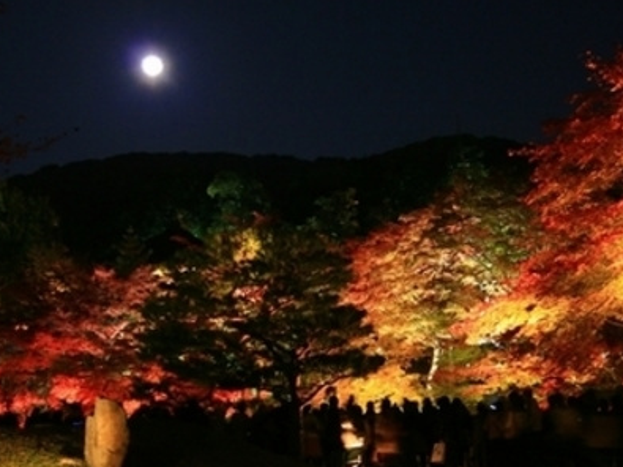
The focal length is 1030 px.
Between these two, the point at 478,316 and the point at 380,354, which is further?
the point at 380,354

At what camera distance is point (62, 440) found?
20.4m

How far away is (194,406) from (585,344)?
9618 millimetres

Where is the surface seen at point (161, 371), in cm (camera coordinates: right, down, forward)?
(-321, 297, 2235)

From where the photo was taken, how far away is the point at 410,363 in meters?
25.4

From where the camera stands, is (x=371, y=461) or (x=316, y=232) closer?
(x=371, y=461)

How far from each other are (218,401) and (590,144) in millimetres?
11526

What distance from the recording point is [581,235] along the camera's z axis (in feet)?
57.8

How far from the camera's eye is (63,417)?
24548 millimetres

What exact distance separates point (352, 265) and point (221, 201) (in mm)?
18522

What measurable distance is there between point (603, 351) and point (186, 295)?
9.20m

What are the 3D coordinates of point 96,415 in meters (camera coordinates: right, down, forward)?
(-3.98, 3.39, 19.39)

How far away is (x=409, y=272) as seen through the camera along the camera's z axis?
24456 mm

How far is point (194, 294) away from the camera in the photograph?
23.2 m

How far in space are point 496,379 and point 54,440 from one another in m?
9.28

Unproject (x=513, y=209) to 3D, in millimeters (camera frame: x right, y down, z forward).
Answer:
(4859, -589, 24707)

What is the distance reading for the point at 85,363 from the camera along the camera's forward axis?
20.7 meters

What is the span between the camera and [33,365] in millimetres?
20365

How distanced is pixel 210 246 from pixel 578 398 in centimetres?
906

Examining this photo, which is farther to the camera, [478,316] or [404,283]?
[404,283]

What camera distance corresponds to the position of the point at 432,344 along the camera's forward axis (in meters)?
24.8
